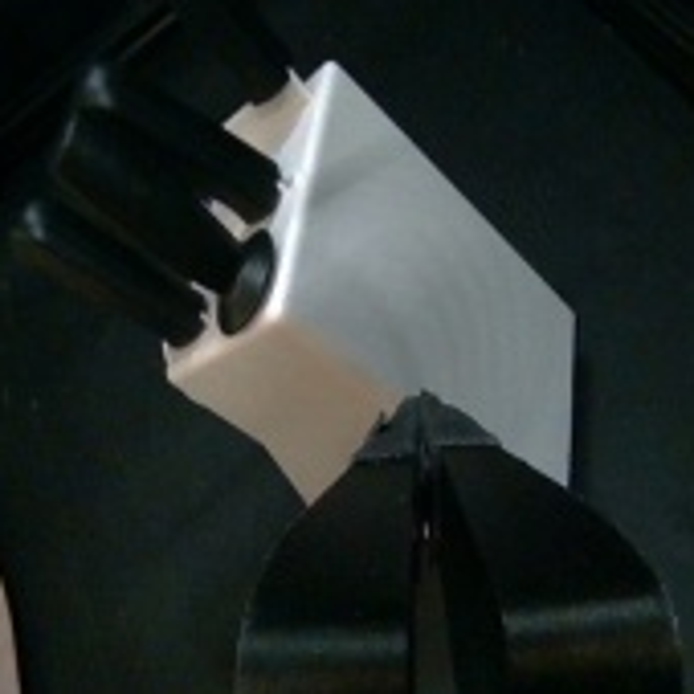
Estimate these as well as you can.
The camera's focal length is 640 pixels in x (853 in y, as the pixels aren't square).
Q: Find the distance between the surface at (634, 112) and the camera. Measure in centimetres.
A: 31.0
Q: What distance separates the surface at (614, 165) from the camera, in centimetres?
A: 30.1
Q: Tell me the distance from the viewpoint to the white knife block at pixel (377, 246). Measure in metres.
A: 0.181
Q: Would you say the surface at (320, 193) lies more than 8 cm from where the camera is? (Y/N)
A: Y
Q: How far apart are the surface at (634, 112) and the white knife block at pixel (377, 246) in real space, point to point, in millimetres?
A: 197
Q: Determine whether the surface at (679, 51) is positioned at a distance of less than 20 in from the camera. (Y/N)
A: Y
